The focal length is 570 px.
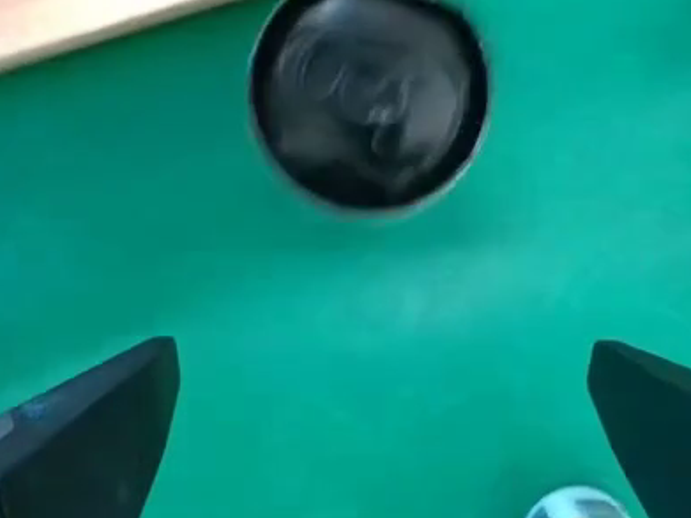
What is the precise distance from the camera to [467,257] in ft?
0.947

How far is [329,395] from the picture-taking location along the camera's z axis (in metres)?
0.297

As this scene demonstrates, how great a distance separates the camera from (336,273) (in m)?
0.290

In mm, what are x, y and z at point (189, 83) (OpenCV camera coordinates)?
(-76, -86, 280)

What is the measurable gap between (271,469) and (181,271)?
0.114 meters

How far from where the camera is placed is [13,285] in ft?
0.959

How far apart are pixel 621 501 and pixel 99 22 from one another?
13.34 inches

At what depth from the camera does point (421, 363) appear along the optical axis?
0.295 metres

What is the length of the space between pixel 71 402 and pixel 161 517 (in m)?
0.267

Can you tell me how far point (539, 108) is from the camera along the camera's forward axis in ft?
0.919

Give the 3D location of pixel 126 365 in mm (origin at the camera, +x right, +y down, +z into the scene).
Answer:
(-35, 17, 90)

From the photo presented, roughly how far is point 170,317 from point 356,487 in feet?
0.434

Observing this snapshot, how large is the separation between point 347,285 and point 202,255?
0.246 feet

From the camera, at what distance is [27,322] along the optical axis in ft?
0.966

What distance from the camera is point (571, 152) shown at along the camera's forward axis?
28.3 cm

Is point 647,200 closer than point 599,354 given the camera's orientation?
No

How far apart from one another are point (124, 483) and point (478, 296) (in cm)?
23.0

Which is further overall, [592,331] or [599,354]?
[592,331]

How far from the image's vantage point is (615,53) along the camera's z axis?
0.277 metres

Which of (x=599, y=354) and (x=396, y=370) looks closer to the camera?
(x=599, y=354)

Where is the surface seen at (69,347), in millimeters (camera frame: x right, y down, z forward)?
(-145, 46, 295)
